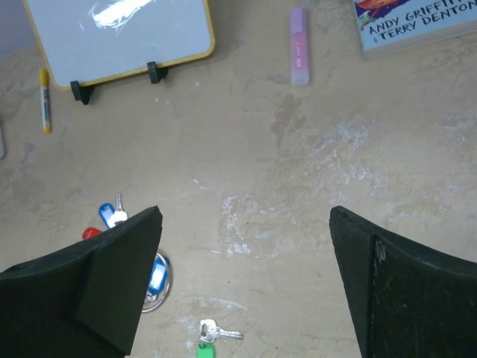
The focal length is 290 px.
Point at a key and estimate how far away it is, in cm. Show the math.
Pixel: (211, 331)
Opposite edges: (200, 331), (238, 331)
Size in the image = 238 - 200 = 38 px
Real size: about 4.6 cm
Depth = focal length * real size / size in the image = 290 * 4.6 / 38 = 35.1 cm
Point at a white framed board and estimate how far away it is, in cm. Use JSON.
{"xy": [95, 42], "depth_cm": 45.5}
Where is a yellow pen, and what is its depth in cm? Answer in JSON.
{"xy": [45, 92], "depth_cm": 54.5}
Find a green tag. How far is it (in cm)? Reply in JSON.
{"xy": [204, 347], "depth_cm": 33.7}
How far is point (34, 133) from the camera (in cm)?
53.5
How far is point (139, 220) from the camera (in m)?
0.13
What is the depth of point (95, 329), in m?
0.09
